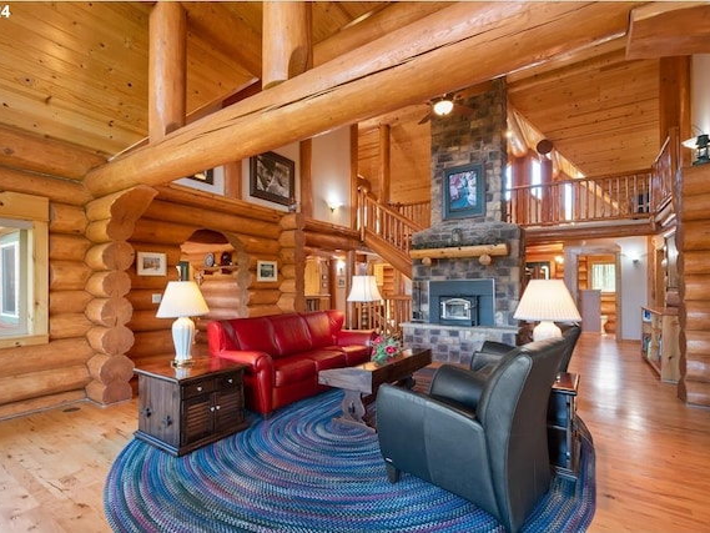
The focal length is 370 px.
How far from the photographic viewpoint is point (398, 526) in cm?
192

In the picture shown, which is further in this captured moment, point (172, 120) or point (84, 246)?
point (84, 246)

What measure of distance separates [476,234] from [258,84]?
424 cm

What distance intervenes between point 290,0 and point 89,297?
11.8ft

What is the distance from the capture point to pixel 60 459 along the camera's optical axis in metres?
2.62

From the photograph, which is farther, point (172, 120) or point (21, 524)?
point (172, 120)

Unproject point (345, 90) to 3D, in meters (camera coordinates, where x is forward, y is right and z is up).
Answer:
(2.20, -0.06, 1.06)

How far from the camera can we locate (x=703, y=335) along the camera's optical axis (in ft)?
12.4

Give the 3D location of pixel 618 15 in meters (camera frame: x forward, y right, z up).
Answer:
(1.51, 1.08, 1.03)

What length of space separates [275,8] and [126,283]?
3.06m

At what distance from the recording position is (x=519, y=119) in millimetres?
8692

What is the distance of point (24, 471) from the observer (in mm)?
2474

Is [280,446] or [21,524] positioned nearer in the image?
[21,524]

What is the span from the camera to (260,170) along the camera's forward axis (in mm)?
5838

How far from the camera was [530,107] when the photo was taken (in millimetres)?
7776

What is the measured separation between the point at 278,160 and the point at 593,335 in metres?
8.38

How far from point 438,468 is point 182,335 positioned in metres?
2.30

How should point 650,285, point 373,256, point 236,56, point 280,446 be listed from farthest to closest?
point 373,256
point 650,285
point 236,56
point 280,446

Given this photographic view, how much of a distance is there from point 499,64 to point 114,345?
13.9 feet

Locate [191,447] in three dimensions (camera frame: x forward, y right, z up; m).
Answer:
(2.71, -1.22, -1.35)

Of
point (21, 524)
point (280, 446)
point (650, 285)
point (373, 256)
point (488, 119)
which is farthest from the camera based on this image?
point (373, 256)

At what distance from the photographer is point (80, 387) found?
3907 millimetres

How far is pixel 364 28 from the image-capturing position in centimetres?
319
